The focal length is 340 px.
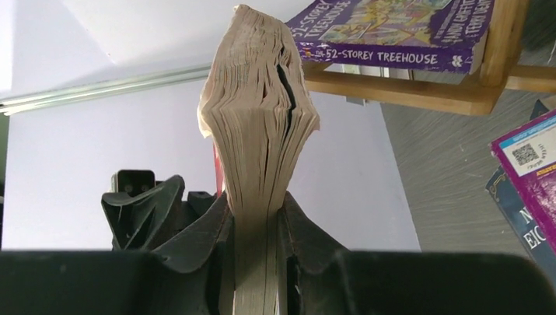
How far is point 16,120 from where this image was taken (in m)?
0.855

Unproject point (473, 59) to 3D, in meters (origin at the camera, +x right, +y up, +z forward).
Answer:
(0.140, 0.070, 0.244)

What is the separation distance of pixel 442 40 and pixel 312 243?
0.770ft

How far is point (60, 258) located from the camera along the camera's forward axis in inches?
1.28

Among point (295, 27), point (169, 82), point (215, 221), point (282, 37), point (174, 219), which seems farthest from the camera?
point (169, 82)

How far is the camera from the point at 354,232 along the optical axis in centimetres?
77.6

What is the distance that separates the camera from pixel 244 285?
0.393ft

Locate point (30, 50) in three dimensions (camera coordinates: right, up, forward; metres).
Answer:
(-0.535, 0.232, 0.695)

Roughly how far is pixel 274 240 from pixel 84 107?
91.8 centimetres

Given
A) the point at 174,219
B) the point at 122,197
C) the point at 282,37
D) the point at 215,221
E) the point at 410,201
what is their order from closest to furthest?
the point at 215,221 < the point at 282,37 < the point at 174,219 < the point at 122,197 < the point at 410,201

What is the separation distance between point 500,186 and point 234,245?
1.119ft

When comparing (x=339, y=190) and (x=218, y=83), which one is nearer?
(x=218, y=83)

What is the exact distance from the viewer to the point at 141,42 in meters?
0.733

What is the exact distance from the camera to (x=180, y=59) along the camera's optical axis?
82.2cm

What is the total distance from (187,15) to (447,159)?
21.88 inches

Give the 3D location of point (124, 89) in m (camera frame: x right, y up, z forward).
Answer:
(-0.403, 0.179, 0.858)

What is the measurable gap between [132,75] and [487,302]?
3.061 ft

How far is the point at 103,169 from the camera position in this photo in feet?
2.707

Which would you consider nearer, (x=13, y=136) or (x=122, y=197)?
(x=122, y=197)

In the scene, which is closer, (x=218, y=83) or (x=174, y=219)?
(x=218, y=83)

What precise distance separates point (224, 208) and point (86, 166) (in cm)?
84.9

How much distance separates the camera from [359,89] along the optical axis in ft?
1.006

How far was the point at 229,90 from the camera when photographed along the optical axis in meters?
0.112
